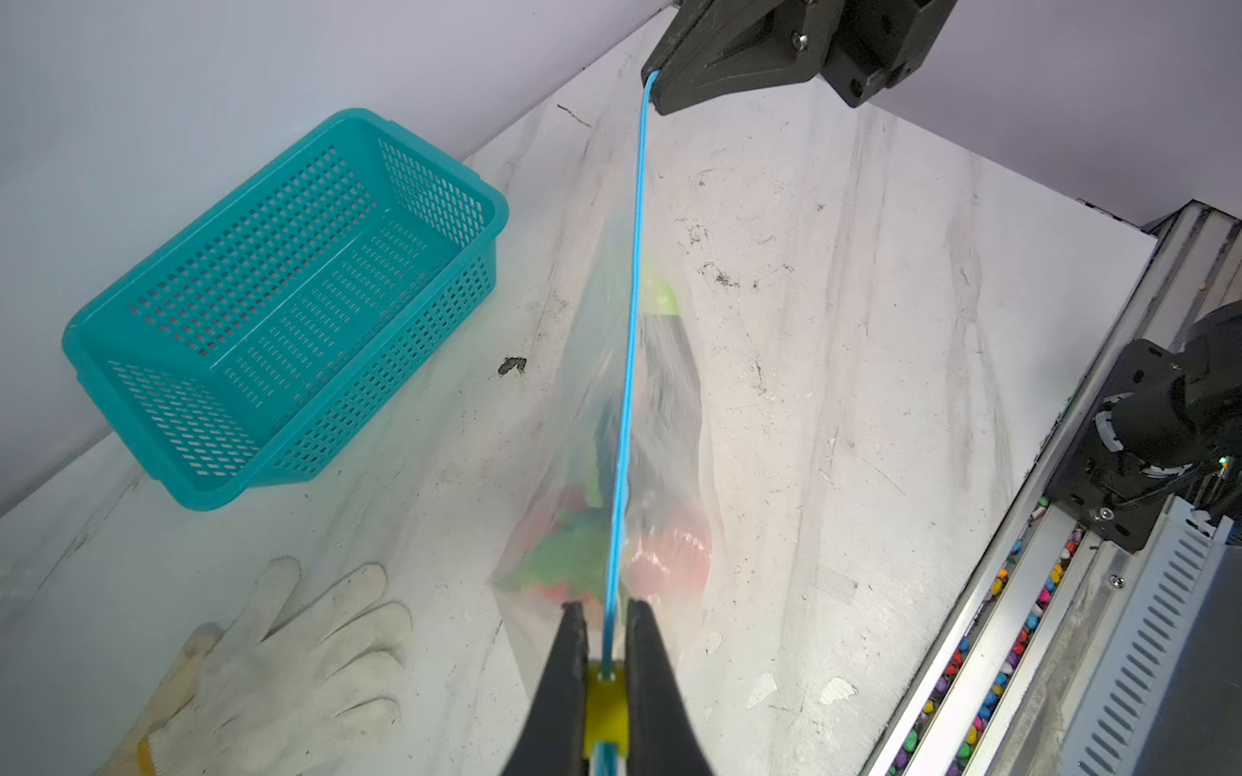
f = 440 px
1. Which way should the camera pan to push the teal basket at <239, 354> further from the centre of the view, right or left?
Right
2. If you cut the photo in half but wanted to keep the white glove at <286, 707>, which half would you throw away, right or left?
Right
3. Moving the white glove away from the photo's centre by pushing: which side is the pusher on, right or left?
Right
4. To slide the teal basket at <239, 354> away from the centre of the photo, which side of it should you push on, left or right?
Right
